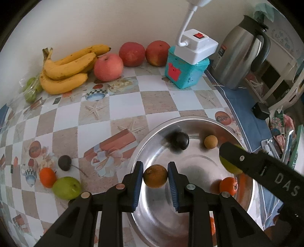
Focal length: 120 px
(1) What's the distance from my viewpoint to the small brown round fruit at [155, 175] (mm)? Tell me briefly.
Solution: 107 millimetres.
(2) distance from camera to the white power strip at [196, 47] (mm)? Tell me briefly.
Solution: 144 millimetres from the camera.
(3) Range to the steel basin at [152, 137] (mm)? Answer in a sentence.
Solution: I'd say 165 millimetres.
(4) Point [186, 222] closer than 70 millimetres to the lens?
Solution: Nope
